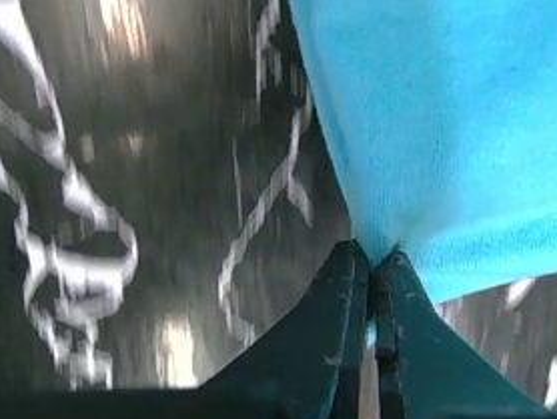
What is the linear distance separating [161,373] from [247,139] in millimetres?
72

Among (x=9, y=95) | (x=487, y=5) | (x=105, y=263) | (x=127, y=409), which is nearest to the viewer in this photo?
(x=127, y=409)

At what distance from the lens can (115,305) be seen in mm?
194

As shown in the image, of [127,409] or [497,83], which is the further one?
[497,83]

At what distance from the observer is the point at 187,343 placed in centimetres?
20.0

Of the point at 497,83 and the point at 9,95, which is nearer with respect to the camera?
the point at 497,83

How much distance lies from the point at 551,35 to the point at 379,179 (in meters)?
0.042

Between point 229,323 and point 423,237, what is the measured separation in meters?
0.065

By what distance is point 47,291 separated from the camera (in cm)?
19.2

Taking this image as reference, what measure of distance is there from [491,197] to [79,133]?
0.282 ft

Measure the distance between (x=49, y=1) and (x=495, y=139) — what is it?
8.9 cm

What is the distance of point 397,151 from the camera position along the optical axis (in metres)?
0.147

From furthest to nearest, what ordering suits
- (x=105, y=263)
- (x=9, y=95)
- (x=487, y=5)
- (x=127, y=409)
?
1. (x=105, y=263)
2. (x=9, y=95)
3. (x=487, y=5)
4. (x=127, y=409)

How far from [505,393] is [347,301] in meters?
0.033

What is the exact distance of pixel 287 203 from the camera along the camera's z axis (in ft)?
0.581

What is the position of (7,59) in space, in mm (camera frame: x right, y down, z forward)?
(-53, -30, 160)

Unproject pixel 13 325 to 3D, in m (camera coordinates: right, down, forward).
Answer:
(-0.063, 0.027, 0.198)

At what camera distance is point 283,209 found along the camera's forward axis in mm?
178

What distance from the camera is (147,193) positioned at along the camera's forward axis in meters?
0.176

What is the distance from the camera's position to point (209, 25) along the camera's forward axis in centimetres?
15.5

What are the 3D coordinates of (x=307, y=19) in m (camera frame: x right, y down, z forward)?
(0.005, -0.035, 0.143)

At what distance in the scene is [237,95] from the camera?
16.3 cm
